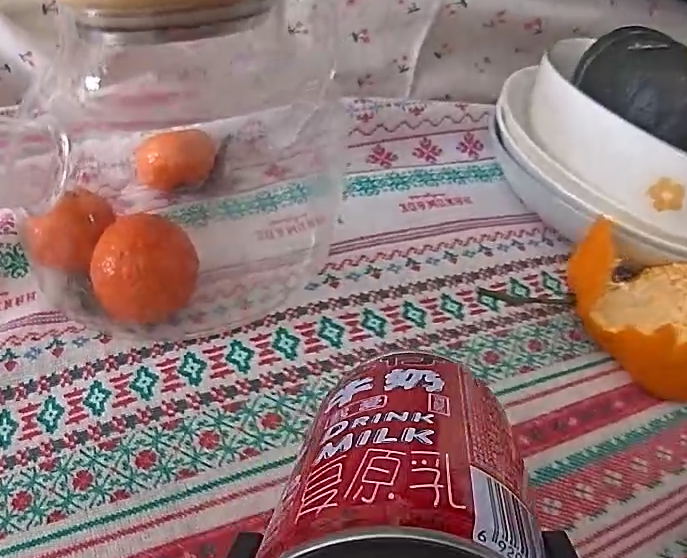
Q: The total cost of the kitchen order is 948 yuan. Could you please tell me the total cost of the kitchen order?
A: The total cost of the kitchen order is 948 yuan.
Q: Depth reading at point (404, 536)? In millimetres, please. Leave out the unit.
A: 81
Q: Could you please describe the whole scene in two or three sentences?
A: A red can lies in the foreground on a cloth with colourful rows of woven-looking patterns, apparently held by a dark gripper at the bottom edge. Behind it on the left is a clear container with small orange fruits showing through it, and on the right are stacked white bowls holding a dark round object. A partly opened orange peel sits in front of the bowls.
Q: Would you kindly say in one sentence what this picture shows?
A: The picture shows a tabletop with a red drink can, a clear container, small orange fruits, an orange peel and some white bowls on a patterned cloth.
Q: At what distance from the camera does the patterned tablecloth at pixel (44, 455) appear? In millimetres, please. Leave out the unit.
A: 176
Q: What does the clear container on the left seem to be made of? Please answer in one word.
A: Glass
